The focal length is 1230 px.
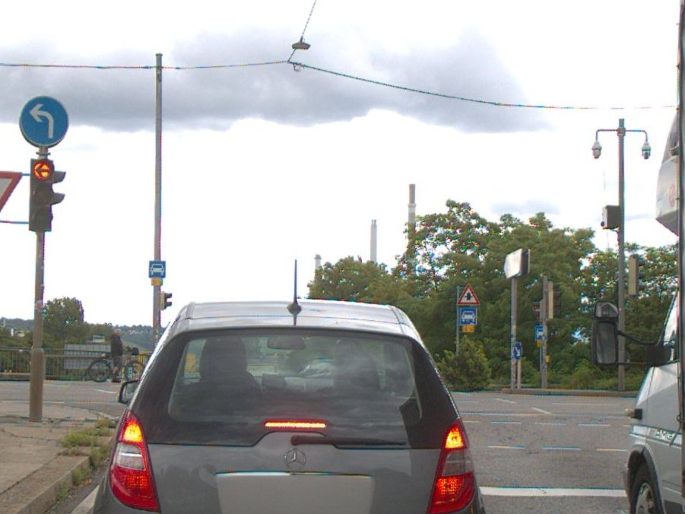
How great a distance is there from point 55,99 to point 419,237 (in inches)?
2301

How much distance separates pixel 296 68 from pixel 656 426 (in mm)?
30469

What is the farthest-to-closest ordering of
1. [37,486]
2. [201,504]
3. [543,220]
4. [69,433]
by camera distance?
1. [543,220]
2. [69,433]
3. [37,486]
4. [201,504]

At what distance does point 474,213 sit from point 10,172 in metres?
61.9

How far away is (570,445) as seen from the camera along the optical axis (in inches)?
619

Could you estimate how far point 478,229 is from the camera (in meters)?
74.7

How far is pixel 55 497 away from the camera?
9275 millimetres

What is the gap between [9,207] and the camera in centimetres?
1512

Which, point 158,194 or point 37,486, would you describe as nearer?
point 37,486

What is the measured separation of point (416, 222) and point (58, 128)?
206 feet

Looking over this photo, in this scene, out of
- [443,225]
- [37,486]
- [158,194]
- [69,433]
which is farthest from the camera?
[443,225]

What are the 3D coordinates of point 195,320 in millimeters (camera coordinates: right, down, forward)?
(-637, 259, 5269)

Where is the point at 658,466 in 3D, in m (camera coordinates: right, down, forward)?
(2.01, 1.27, 7.84)

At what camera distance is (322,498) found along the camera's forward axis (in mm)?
5024

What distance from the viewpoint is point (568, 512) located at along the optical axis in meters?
9.89

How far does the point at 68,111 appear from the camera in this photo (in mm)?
15428

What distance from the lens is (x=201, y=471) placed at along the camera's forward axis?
5.03 metres

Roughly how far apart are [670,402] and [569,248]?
51.6 metres

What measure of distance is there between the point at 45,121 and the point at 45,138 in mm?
205

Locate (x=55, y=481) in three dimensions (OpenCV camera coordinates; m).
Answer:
(-2.28, 1.70, 9.66)

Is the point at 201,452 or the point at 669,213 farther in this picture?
the point at 669,213

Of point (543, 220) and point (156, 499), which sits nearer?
point (156, 499)

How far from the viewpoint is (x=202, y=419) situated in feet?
16.9
